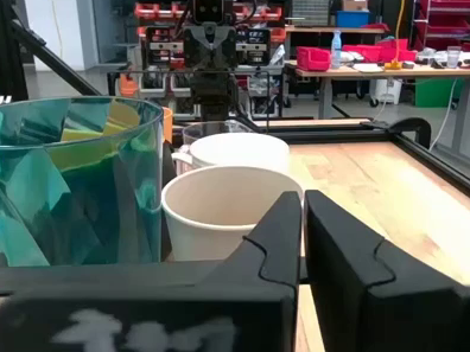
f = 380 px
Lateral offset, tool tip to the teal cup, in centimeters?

9.2cm to the left.

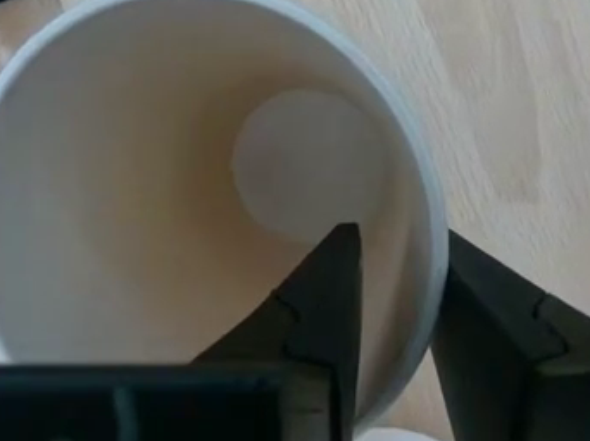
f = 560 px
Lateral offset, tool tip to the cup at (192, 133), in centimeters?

4.9cm to the left.

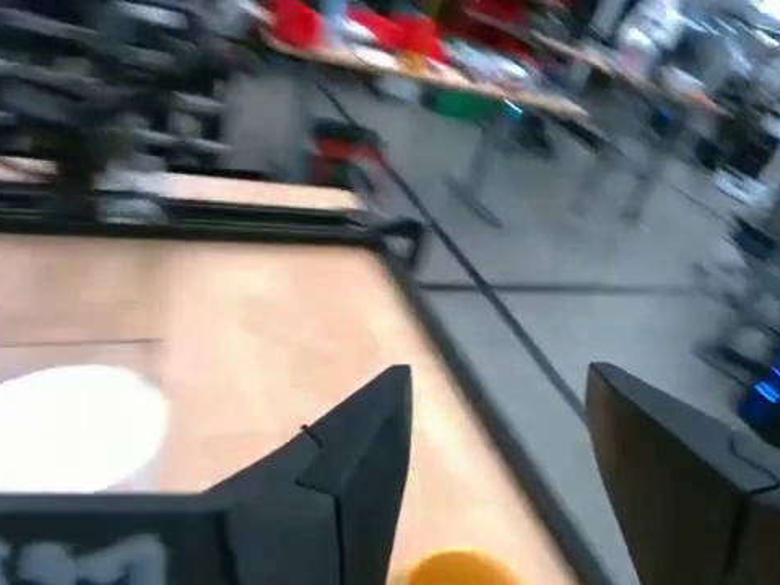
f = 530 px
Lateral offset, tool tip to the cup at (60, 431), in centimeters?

19.5cm to the left.

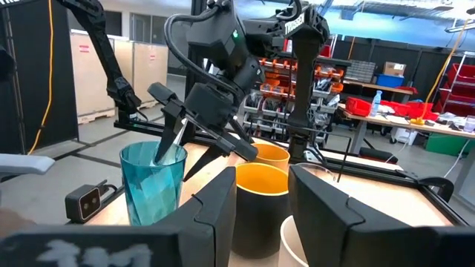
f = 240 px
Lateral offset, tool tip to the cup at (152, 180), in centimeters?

11.6cm to the left.

